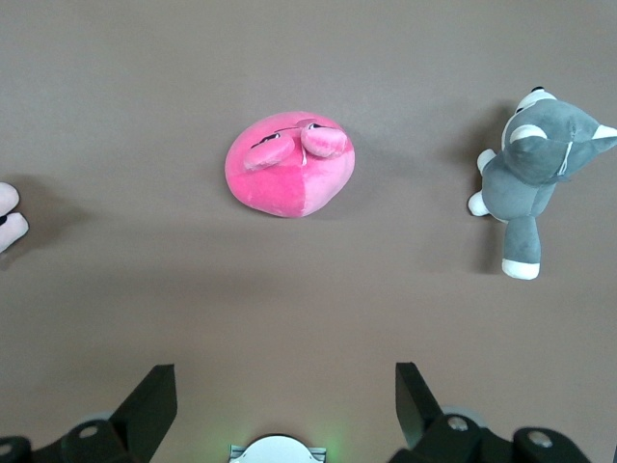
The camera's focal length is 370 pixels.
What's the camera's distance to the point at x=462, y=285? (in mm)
670 mm.
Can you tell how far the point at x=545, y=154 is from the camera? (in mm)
485 mm.
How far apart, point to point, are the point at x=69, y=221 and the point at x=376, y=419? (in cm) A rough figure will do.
66 cm.
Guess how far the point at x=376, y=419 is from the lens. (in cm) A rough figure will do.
71 cm.
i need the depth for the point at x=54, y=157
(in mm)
604 mm.
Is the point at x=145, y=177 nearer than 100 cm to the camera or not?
Yep.
